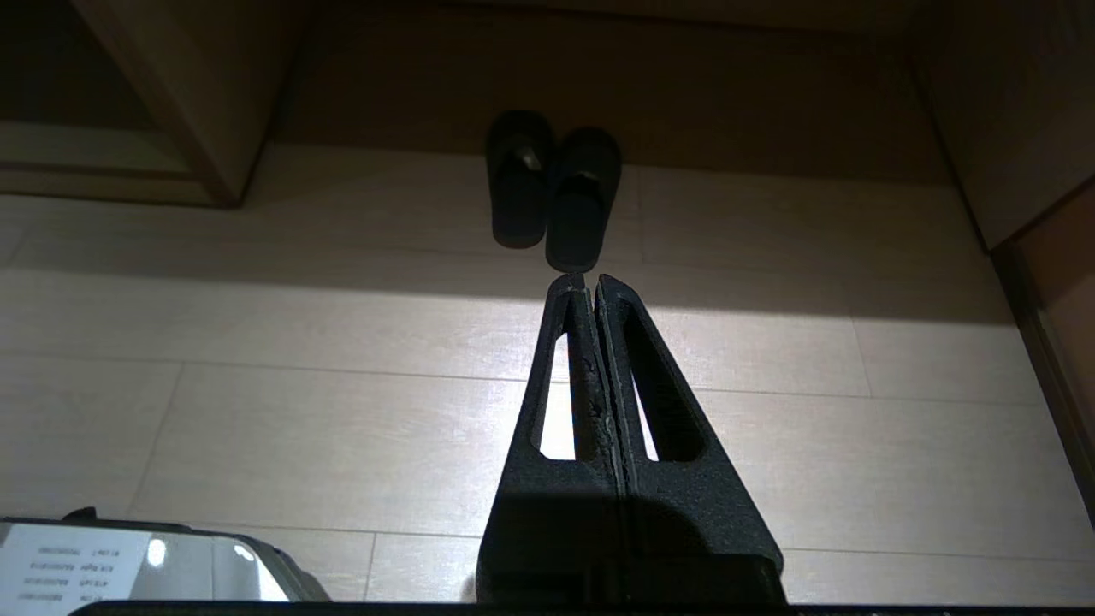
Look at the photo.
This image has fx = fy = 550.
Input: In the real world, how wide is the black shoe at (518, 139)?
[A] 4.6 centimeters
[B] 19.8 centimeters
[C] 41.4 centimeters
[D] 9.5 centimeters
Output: D
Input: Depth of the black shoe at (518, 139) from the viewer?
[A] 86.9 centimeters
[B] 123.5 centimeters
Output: A
